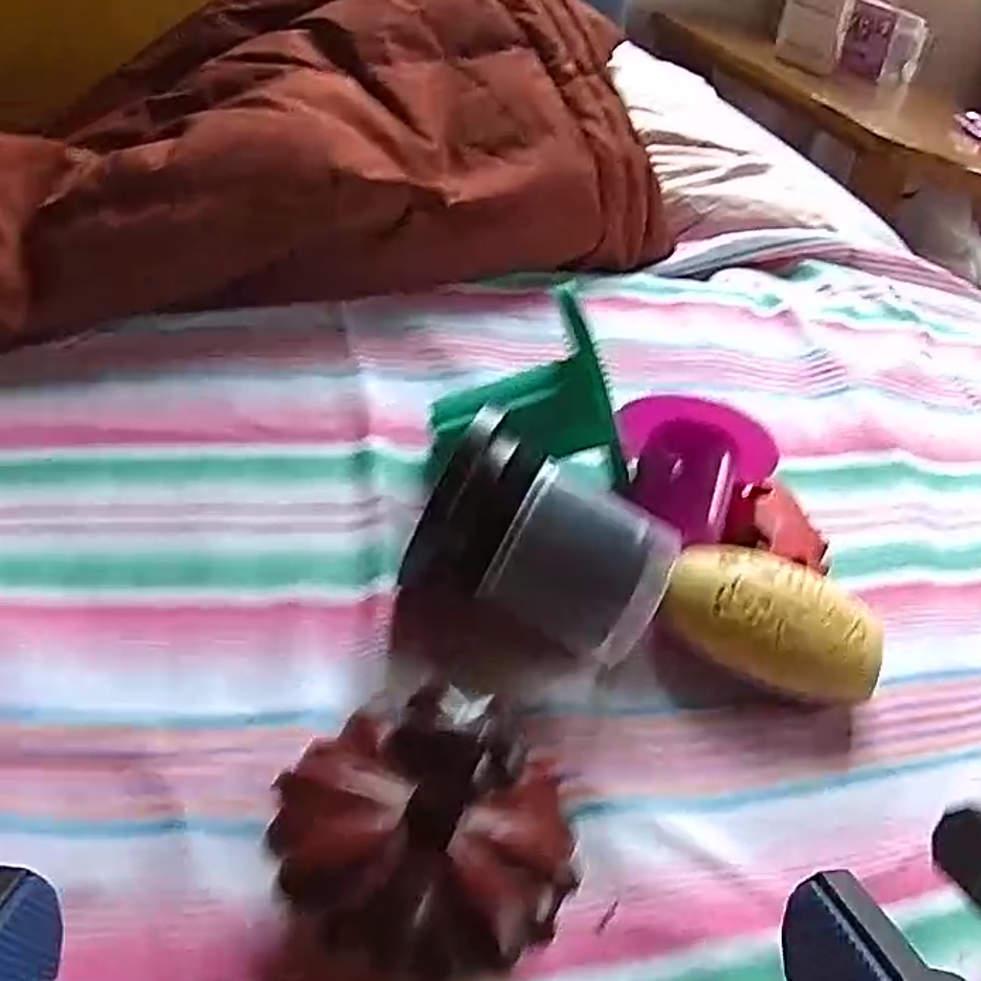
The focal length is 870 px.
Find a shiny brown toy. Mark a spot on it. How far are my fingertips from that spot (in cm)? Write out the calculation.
Where the fingertips would meet: pixel (416, 846), depth: about 13.1 cm
Shiny brown toy: pixel (423, 840), depth: about 16.2 cm
Ahead = object depth - fingertip depth = 16.2 - 13.1 = 3.1 cm
Right of the fingertips: about 0.1 cm
Down from the fingertips: about 0.7 cm
Total distance = sqrt(ahead^2 + right^2 + down^2) = sqrt(3.1^2 + 0.1^2 + 0.7^2) = 3.2 cm
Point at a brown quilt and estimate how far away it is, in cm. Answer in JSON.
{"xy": [392, 112], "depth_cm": 36.0}
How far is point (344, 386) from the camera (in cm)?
31.1
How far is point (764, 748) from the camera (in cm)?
23.1
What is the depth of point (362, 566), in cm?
25.6
